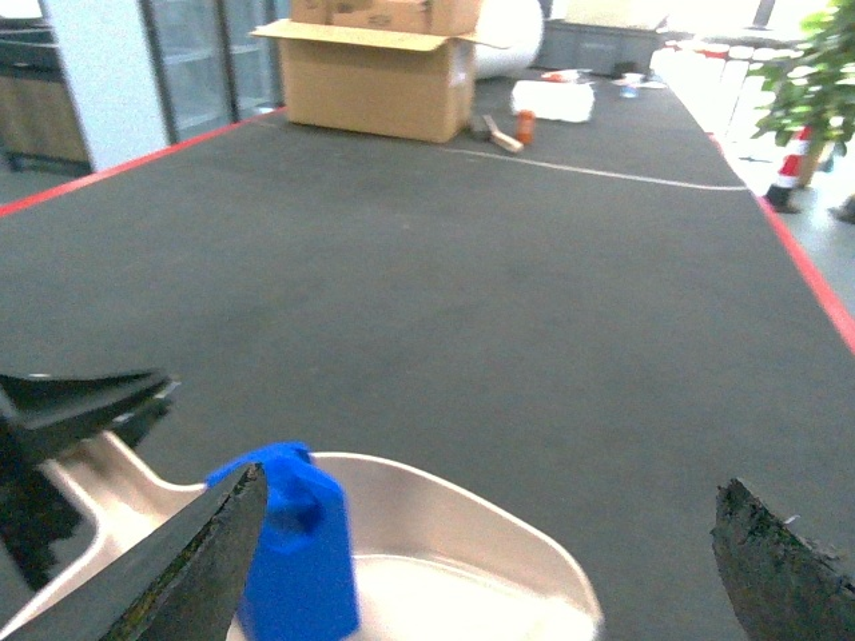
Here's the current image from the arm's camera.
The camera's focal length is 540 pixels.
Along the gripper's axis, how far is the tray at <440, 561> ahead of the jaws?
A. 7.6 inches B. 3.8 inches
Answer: B.
